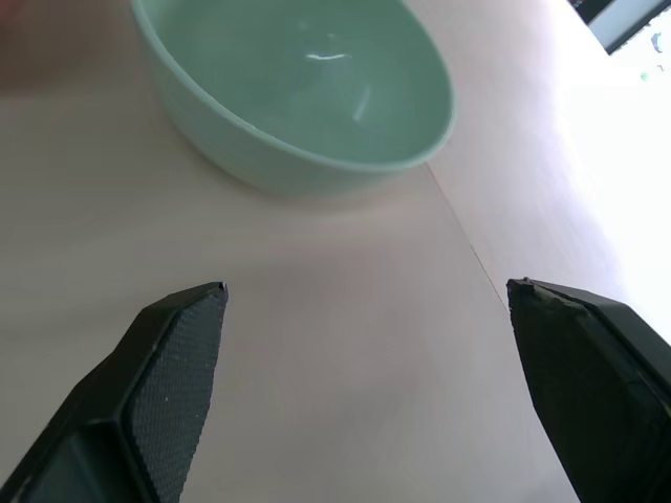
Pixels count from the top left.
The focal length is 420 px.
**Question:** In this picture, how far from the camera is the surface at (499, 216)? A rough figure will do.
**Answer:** 0.27 metres

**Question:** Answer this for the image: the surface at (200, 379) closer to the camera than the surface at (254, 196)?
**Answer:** yes

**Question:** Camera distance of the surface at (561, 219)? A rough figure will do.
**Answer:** 0.31 metres

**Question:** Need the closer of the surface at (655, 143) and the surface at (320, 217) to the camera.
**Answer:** the surface at (320, 217)

